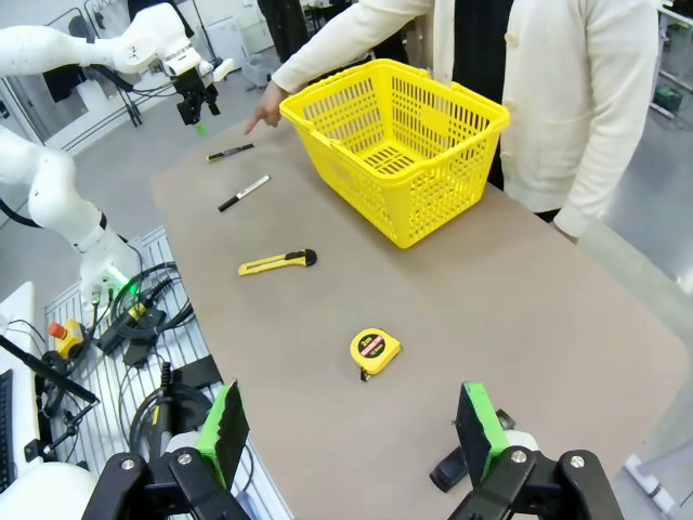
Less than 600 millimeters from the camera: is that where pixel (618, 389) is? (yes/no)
yes
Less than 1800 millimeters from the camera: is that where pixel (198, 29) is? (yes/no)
no
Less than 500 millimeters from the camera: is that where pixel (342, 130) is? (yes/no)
no
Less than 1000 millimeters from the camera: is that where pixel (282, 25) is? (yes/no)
no
